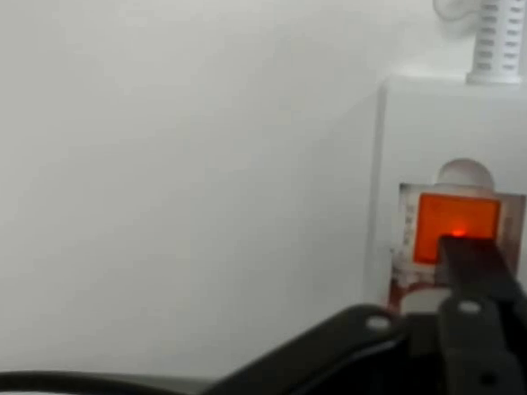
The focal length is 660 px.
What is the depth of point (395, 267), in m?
0.182
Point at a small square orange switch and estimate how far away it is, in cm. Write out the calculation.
Position in the image: (453, 215)
Edge pixels: (416, 227), (497, 235)
Size in the image = sqrt((497 - 416)**2 + (235 - 227)**2) = 81 px
Real size ~ 2.1 cm
Depth = focal length * real size / size in the image = 660 * 2.1 / 81 = 17.1 cm
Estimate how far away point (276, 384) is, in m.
0.102
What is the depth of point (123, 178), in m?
0.227
